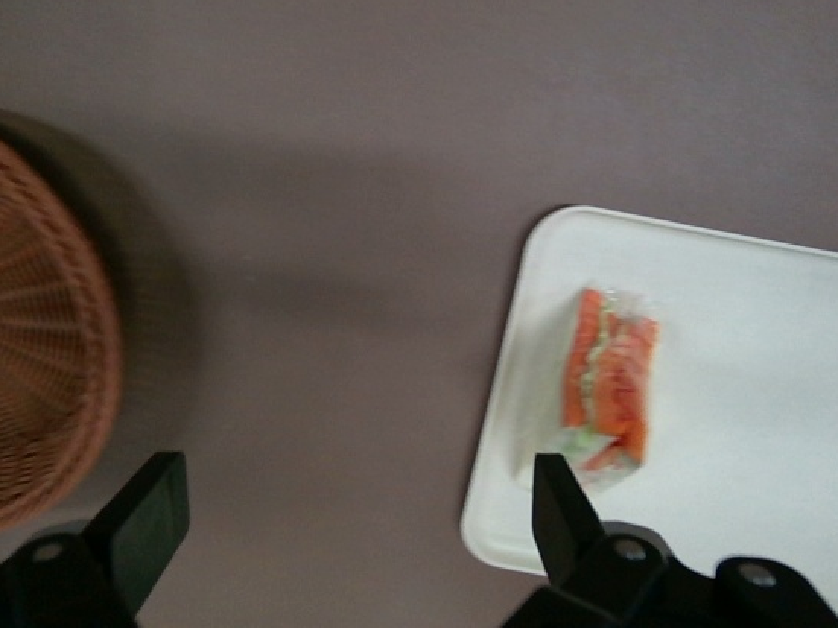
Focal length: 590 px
<question>gripper has to go left to reach the basket at x=2, y=356?</question>
<answer>yes</answer>
<question>What's the approach-axis offset to the tray at x=770, y=339 from the fingertips (m)?</question>
<answer>0.212m</answer>
<question>Ignoring left-right and up-down, how far ahead of the fingers along the gripper's pointing direction is the basket at x=2, y=356 (m)?</question>
<answer>0.237m</answer>
<question>How should I move, left or right, to get my gripper in line with the tray at x=770, y=339?</question>
<answer>right</answer>
